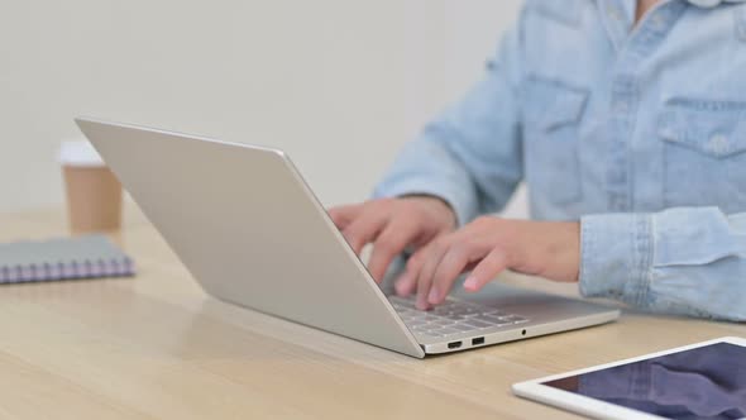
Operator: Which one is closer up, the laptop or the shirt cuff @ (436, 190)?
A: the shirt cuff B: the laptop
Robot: B
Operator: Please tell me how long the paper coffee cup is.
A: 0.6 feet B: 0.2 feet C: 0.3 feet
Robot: C
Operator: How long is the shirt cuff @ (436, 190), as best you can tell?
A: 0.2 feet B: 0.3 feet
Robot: B
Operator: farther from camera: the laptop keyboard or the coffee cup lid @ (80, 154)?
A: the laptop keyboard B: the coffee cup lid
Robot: B
